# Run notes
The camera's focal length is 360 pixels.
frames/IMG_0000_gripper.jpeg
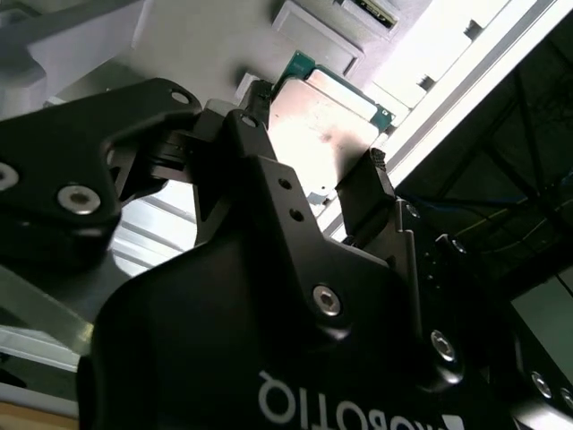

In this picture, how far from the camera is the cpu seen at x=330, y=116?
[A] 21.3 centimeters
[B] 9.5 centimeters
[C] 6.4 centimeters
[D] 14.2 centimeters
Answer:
D
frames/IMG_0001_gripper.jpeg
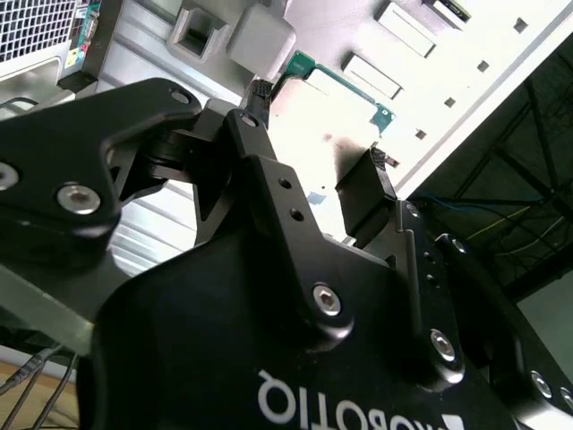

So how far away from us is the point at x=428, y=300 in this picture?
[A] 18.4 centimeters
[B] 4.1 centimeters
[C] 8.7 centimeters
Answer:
C
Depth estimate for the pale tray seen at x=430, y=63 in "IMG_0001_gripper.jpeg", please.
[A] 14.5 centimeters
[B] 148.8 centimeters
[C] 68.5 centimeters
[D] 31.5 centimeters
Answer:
D
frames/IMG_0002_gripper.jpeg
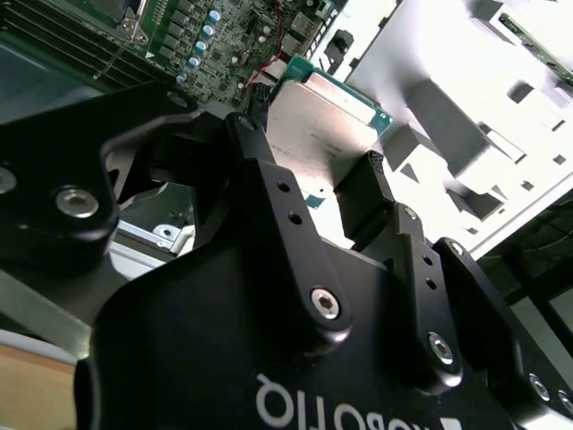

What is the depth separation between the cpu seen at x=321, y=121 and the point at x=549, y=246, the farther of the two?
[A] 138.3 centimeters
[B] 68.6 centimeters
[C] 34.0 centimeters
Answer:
A
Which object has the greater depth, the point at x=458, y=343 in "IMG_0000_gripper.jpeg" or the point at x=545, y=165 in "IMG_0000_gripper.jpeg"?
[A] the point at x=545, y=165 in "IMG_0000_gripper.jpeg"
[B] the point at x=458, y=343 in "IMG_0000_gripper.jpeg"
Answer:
A
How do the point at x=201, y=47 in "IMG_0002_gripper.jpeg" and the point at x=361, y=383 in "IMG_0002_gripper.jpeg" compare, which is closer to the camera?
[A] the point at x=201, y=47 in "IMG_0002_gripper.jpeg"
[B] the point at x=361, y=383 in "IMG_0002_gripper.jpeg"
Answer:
B
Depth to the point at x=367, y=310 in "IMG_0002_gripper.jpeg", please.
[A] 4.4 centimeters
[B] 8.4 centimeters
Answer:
B
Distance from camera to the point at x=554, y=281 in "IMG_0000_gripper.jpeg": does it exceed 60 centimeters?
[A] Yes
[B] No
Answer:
A
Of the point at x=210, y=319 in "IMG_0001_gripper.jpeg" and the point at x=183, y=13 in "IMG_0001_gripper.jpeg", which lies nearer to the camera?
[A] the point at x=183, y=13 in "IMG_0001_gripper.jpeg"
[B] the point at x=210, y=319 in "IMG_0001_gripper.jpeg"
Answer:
B
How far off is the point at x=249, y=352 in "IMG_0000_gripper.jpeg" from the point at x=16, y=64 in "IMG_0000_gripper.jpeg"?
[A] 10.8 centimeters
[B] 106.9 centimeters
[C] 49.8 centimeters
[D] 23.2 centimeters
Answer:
A
